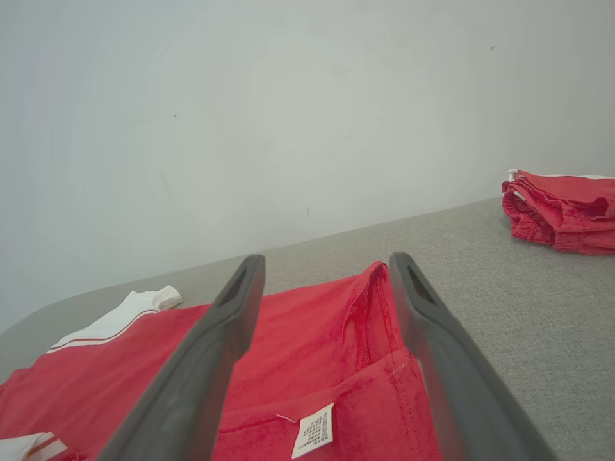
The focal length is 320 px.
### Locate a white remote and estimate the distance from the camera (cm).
can't see any white remote

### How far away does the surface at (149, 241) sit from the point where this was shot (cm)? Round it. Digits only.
75

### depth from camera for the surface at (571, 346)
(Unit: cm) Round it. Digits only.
19

